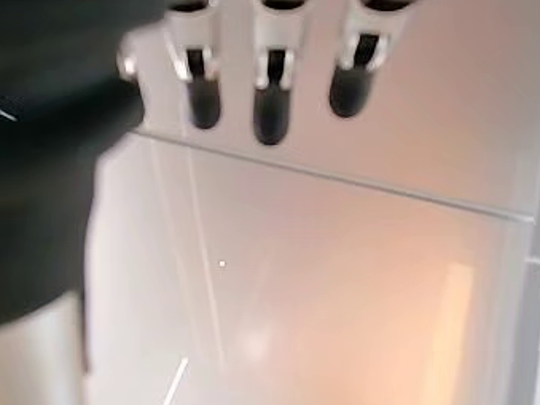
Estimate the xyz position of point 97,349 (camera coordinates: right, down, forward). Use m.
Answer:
(-0.171, 0.147, 0.473)

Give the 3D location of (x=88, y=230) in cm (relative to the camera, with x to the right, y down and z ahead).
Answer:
(-2.9, 0.4, 7.7)

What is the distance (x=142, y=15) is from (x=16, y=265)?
36 mm

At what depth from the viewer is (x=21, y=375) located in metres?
0.070

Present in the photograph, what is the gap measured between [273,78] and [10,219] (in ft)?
0.449

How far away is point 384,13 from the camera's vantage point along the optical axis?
155 mm

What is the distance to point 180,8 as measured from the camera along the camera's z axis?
144 mm

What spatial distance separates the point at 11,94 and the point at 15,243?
1.9 centimetres

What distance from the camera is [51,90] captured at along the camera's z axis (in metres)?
0.056

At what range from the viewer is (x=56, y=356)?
0.242ft

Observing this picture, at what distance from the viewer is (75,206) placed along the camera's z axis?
0.067 m

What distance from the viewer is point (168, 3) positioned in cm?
6.9

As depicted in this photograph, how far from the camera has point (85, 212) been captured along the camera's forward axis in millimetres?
72

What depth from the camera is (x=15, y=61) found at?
1.97 inches

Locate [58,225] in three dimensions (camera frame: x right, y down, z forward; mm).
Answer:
(-29, 3, 65)
